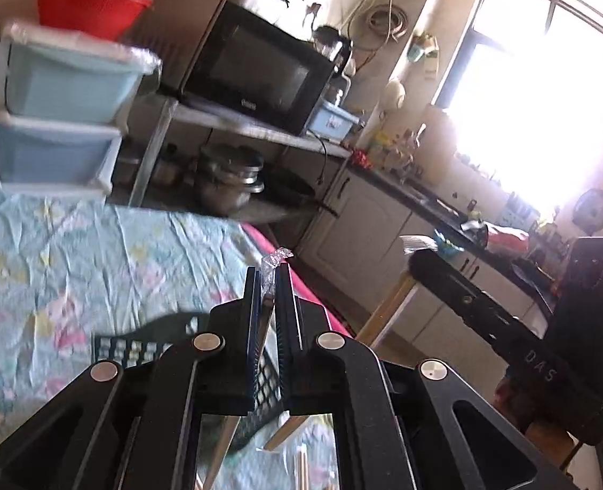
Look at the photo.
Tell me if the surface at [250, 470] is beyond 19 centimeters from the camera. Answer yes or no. yes
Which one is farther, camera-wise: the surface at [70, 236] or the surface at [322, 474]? surface at [70, 236]
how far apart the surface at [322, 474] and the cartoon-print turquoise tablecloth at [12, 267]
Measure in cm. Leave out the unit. 49.1
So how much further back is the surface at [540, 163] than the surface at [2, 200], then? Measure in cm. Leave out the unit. 130.1
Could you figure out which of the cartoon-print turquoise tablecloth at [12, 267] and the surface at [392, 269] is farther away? surface at [392, 269]
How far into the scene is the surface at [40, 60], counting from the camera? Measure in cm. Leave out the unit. 36.2
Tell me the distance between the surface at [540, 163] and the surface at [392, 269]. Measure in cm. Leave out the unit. 126.8
